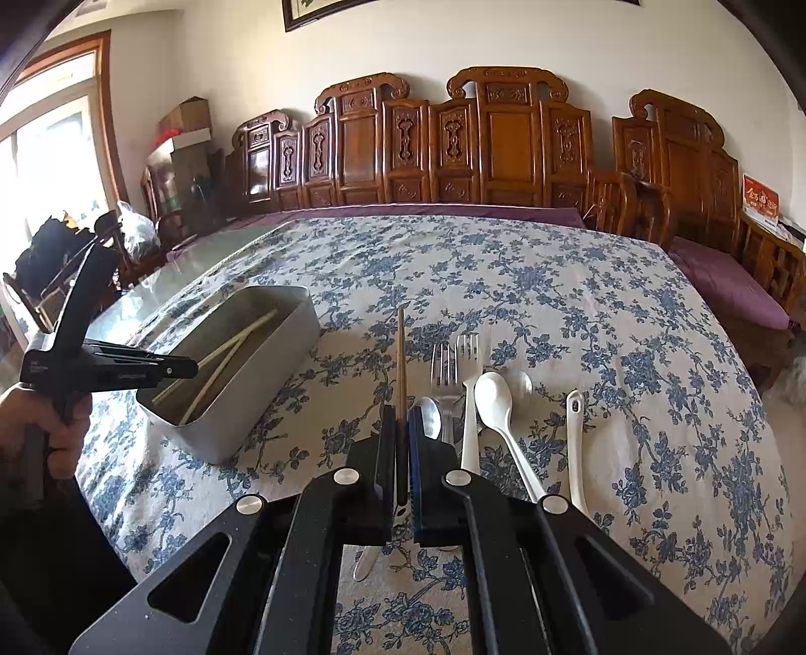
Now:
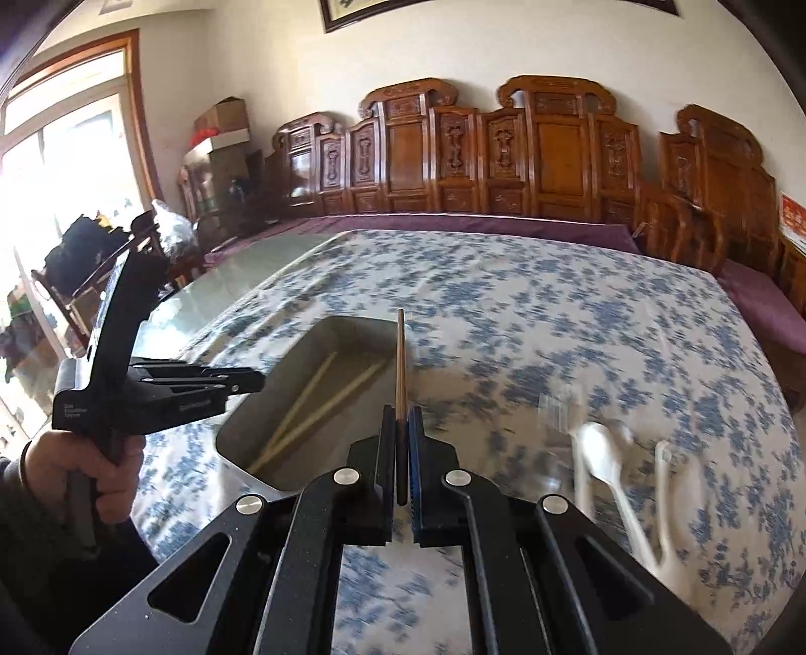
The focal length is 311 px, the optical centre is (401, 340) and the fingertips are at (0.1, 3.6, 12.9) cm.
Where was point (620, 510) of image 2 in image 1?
[517, 463]
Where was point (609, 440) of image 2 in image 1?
[503, 389]
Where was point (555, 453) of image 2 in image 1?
[443, 402]
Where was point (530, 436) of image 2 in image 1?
[420, 387]
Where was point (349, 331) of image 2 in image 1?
[263, 298]
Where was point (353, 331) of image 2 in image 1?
[266, 297]
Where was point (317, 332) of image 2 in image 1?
[236, 302]
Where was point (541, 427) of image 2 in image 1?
[432, 378]
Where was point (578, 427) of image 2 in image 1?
[473, 377]
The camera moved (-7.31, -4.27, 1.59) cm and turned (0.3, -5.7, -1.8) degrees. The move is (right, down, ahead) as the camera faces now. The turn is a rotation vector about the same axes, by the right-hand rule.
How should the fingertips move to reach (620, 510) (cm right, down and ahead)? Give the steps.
Match in image 1: (517, 463)
Lens distortion: too large to triangulate
Depth by eye ≈ 16.6 cm
Right of the camera ≈ 16.8 cm
Down from the camera ≈ 13.1 cm
From the fingertips = (right, down, depth) - fingertips = (16.8, 13.1, 16.6) - (0.1, 3.6, 12.9) = (16.7, 9.5, 3.7) cm
Is that point where the fingertips would close? no
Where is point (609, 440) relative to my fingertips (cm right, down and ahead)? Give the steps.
Match in image 1: (503, 389)
Lens distortion: too large to triangulate
Depth by eye ≈ 20.2 cm
Right of the camera ≈ 16.9 cm
Down from the camera ≈ 8.2 cm
From the fingertips = (right, down, depth) - fingertips = (16.9, 8.2, 20.2) - (0.1, 3.6, 12.9) = (16.8, 4.6, 7.3) cm
Is that point where the fingertips would close? no
